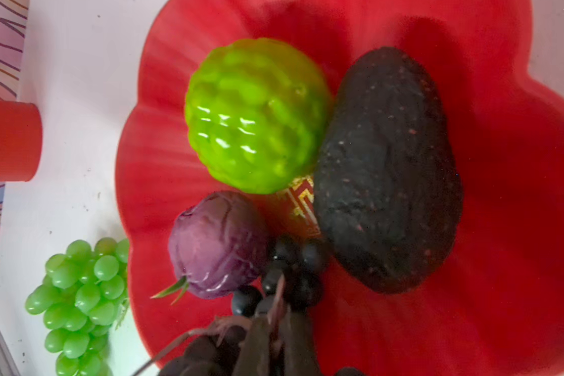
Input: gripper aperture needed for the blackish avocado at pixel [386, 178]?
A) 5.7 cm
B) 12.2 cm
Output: A) 5.7 cm
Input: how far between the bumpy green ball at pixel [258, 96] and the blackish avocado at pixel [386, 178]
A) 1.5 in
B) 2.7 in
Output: B) 2.7 in
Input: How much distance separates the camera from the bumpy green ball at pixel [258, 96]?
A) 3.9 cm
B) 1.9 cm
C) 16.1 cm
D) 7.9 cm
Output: C) 16.1 cm
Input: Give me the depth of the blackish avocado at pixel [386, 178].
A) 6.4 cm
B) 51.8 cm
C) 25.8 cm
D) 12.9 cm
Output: D) 12.9 cm
